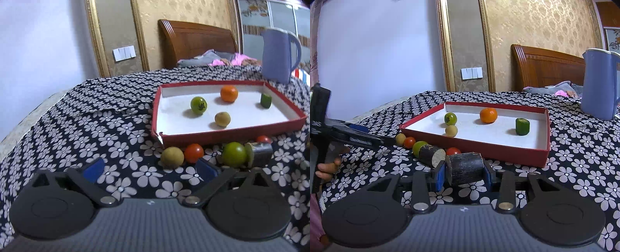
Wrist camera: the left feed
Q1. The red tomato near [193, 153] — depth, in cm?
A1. 17.9 cm.

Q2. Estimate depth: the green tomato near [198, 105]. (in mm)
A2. 262 mm.

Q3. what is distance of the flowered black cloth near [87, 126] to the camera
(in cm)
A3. 30.6 cm.

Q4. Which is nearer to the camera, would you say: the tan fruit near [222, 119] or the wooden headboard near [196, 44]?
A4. The tan fruit.

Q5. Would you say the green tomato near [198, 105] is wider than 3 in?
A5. No.

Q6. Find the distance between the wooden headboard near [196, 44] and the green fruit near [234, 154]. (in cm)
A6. 148.0 cm.

